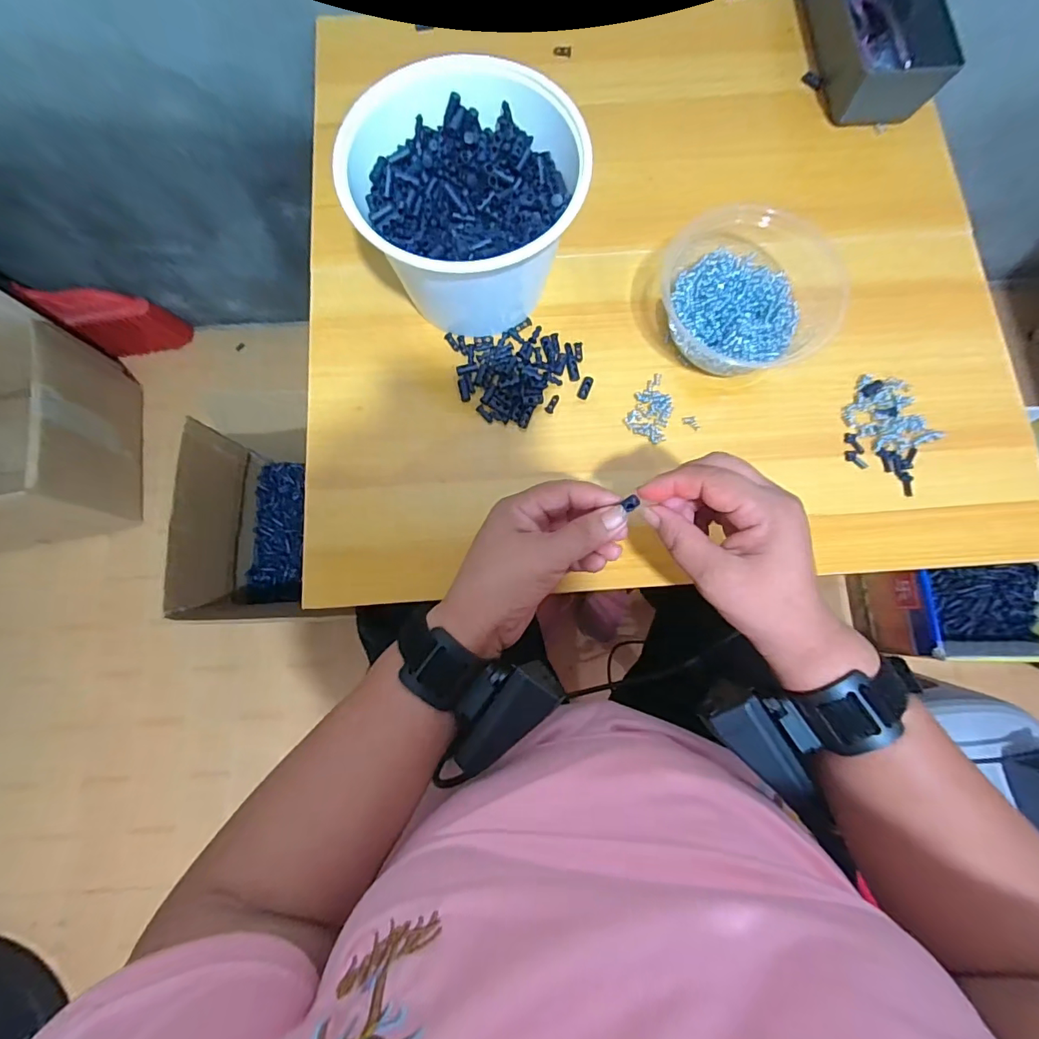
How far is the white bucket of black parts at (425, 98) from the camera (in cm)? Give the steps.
Opposite edges: (461, 54), (461, 336)
Real size ≈ 21.7 cm
Size in the image = 336 - 54 = 282 px
Focal length ≈ 490 px
Distance = focal length × real size / size in the image = 490 × 21.7 / 282 = 37.7 cm
